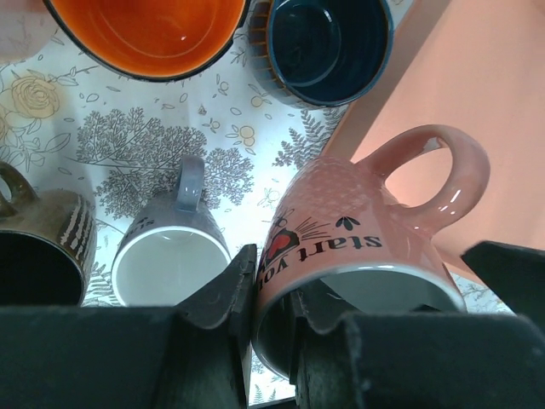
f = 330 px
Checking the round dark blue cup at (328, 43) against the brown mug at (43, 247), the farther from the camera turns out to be the round dark blue cup.
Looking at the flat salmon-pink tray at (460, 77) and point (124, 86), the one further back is the flat salmon-pink tray at (460, 77).
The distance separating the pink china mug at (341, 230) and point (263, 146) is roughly 0.176 m.
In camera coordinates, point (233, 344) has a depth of 0.062 m.
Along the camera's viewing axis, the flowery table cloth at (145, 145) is 0.242 m out.
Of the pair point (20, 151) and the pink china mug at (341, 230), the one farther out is point (20, 151).
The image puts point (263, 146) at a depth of 0.265 m.
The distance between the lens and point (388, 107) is 0.263 m.
